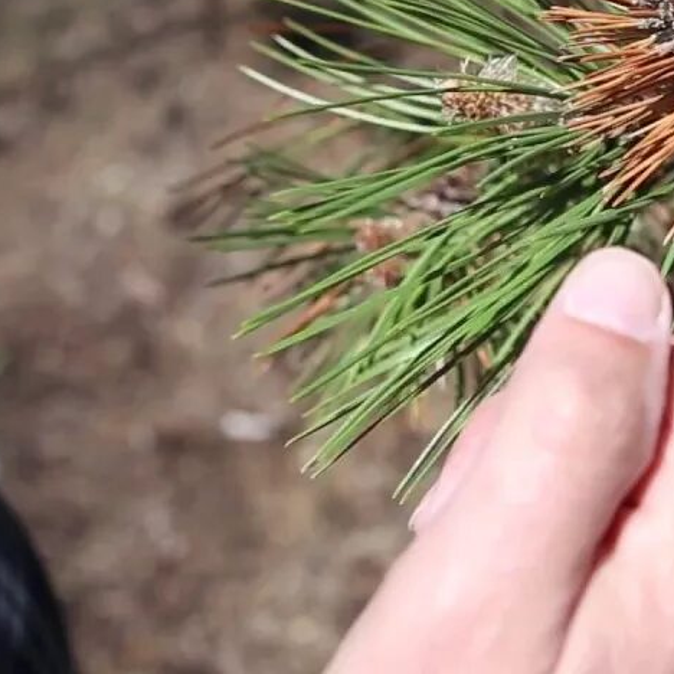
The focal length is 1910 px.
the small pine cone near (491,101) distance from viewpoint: 40 cm.
